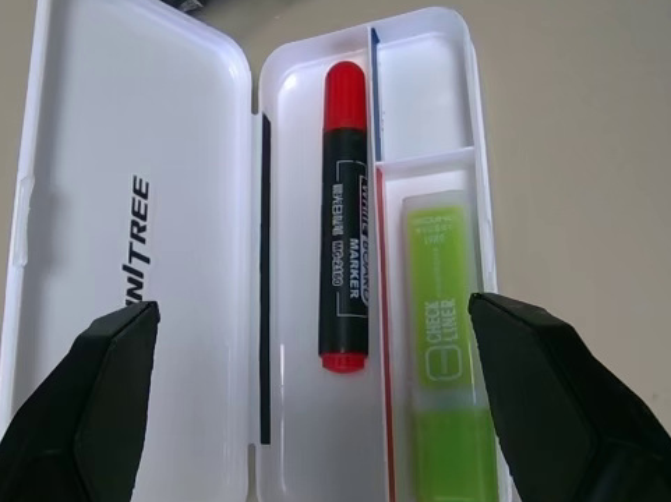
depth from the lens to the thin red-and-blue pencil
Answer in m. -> 0.195
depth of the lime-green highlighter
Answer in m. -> 0.184
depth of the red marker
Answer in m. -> 0.202
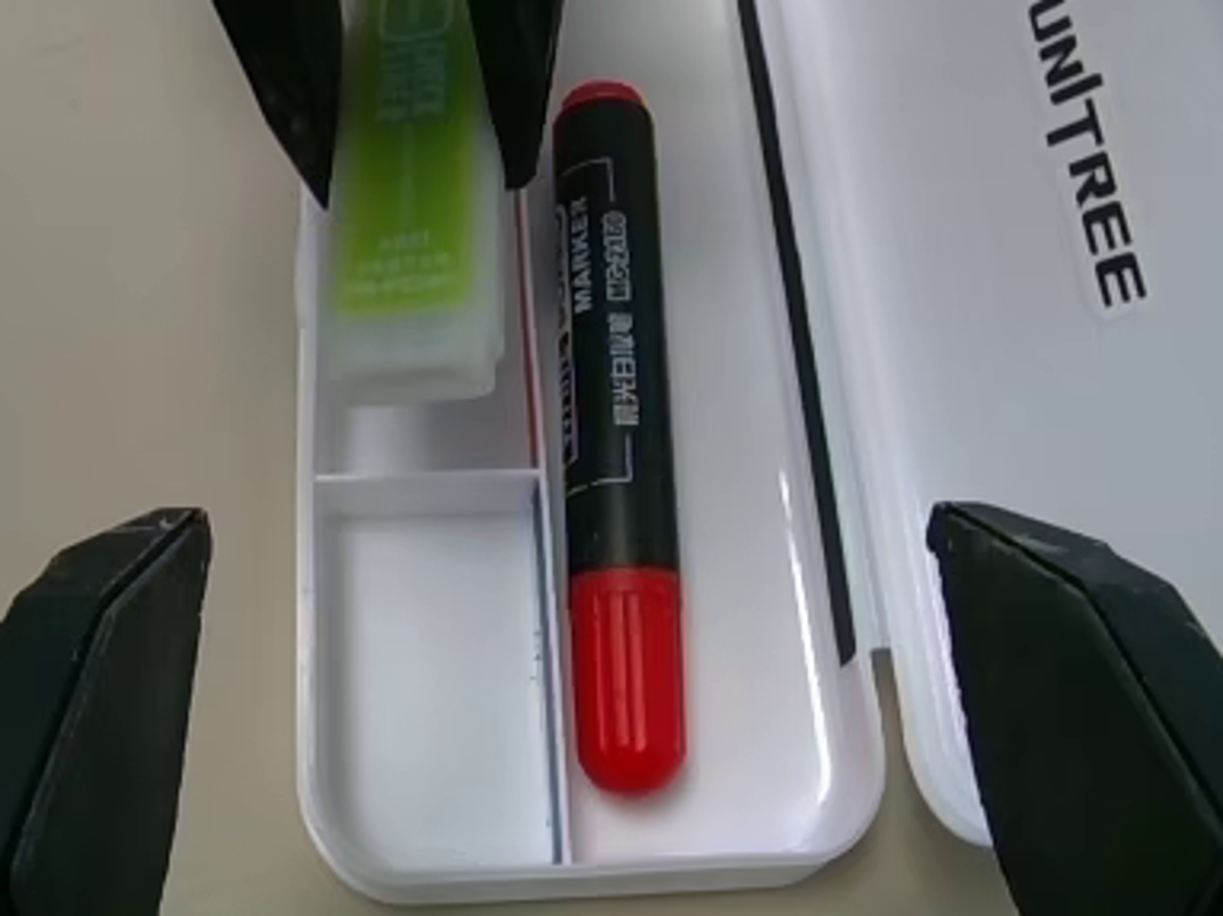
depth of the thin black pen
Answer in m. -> 0.211
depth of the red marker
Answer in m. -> 0.195
